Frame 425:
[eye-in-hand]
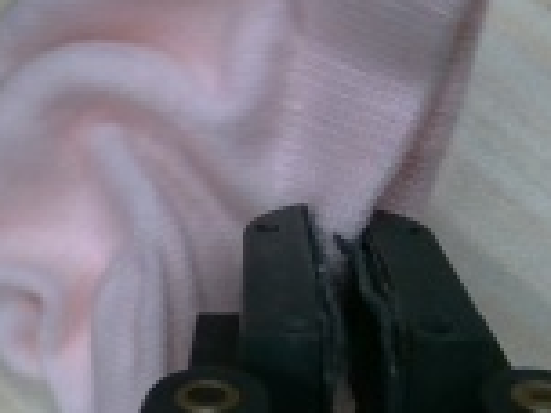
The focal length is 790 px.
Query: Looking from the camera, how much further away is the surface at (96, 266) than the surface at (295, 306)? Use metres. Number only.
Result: 0.020
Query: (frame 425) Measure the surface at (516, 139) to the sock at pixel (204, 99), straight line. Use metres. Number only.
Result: 0.056
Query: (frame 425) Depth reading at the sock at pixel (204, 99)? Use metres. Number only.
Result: 0.090
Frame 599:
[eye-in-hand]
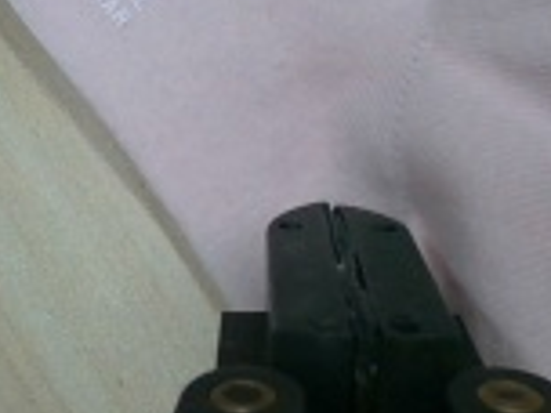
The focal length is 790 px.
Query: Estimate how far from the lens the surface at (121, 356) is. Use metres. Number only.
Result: 0.118
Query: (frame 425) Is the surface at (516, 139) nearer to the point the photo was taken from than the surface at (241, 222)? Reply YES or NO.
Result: NO
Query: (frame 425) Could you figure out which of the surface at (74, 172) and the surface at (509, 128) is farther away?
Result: surface at (509, 128)
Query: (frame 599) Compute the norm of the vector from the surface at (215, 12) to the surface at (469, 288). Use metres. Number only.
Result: 0.062
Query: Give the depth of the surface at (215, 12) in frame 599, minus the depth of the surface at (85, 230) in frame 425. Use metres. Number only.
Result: 0.033
